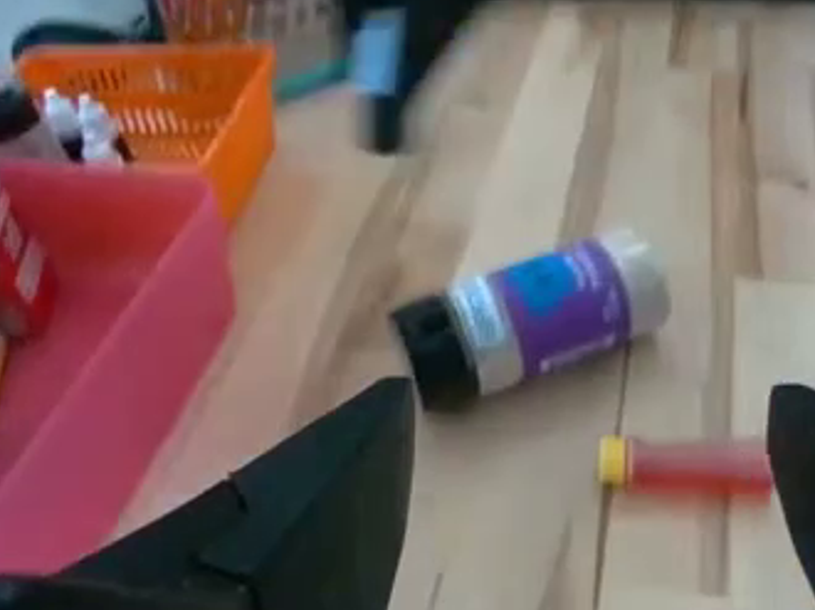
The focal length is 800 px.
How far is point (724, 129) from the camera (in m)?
0.46
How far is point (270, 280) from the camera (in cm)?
39.5
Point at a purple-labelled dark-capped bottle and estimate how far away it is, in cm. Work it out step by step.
Pixel: (534, 317)
Endpoints: (411, 362), (658, 267)
Apparent size = sqrt((658 - 411)**2 + (362 - 267)**2) = 265 px
Physical size ~ 10.6 cm
Distance = focal length * physical size / apparent size = 800 * 10.6 / 265 = 32.0 cm
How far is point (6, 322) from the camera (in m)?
0.36
